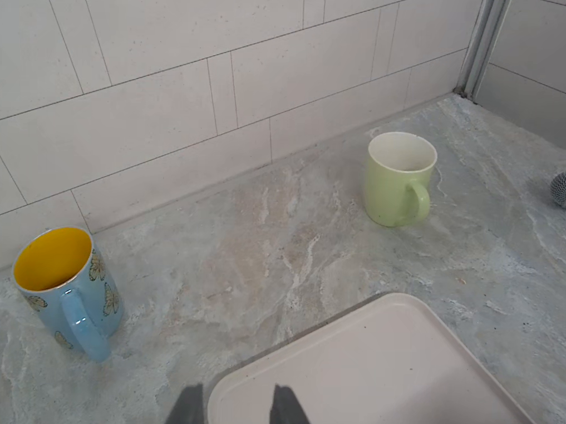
Prompt: From the camera's perspective, does the blue butterfly mug at <68, 289> sit right or left of the hand?
Response: Left.

Prompt: Using the wrist camera's axes, express the position of the handle at <90, 336> relative to the blue butterfly mug at <68, 289> as left/right, up/down and forward/back distances.
Response: Right by 2.5cm / down by 4.0cm / back by 0.8cm.

